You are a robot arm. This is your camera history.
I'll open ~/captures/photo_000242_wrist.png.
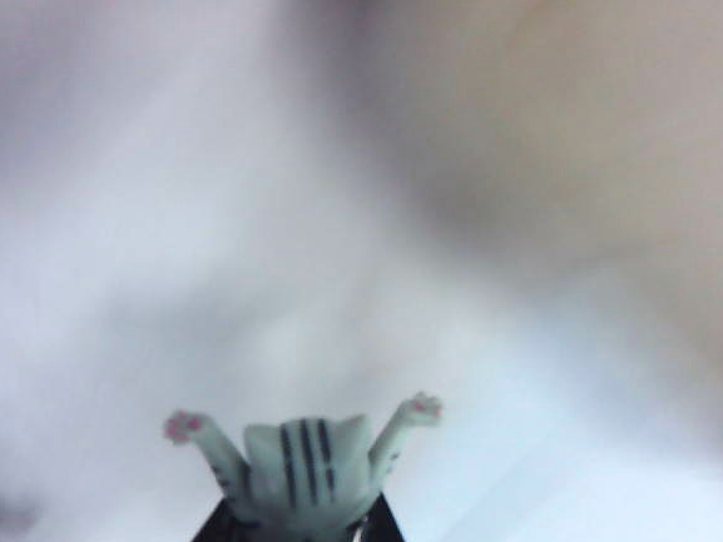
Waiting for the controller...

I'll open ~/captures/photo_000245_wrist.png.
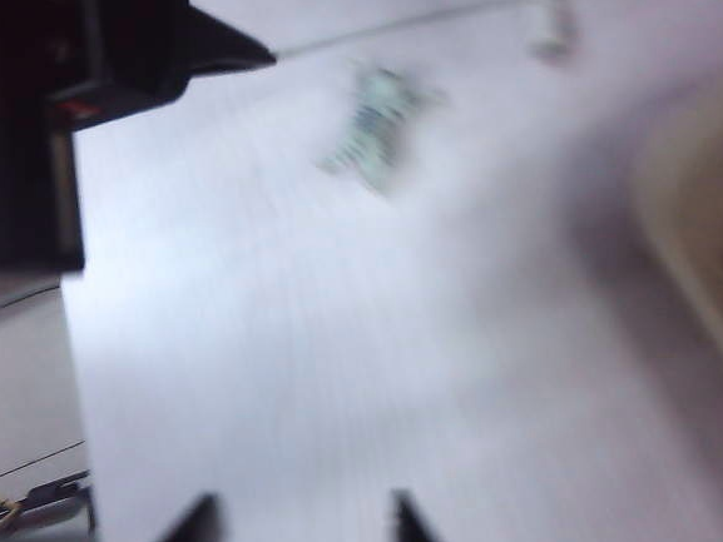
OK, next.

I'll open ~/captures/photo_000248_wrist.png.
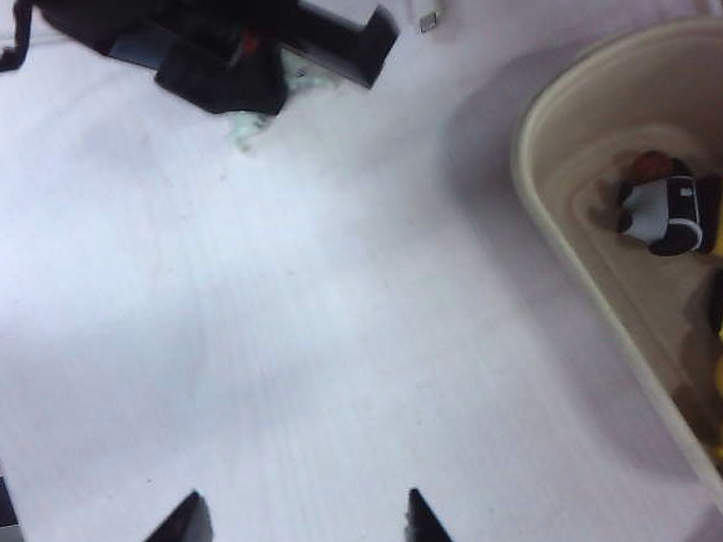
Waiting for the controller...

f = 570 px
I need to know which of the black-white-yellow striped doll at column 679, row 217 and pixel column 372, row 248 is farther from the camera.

pixel column 372, row 248

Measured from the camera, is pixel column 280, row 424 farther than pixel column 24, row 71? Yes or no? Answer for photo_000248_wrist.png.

no

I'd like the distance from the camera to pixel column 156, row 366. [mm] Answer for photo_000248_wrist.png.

242 mm

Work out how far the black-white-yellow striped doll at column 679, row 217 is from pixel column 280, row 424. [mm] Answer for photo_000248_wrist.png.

174 mm

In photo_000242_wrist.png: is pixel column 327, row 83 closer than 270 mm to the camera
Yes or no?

yes

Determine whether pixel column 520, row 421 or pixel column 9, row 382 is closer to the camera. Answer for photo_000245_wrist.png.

pixel column 520, row 421

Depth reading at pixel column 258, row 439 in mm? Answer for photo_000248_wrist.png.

232 mm

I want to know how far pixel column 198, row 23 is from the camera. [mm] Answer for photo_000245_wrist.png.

143 mm

